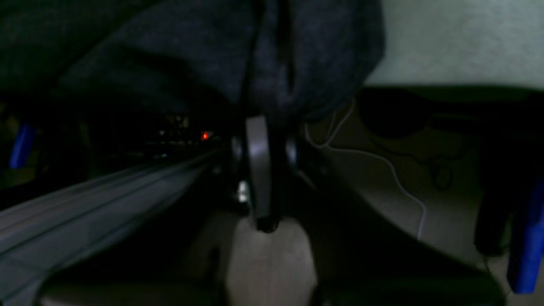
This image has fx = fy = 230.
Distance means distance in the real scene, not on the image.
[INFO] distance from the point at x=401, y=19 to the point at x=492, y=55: 4 cm
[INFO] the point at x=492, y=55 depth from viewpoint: 8 cm
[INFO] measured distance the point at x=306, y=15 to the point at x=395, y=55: 4 cm
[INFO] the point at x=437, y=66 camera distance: 9 cm
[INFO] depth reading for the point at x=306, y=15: 9 cm
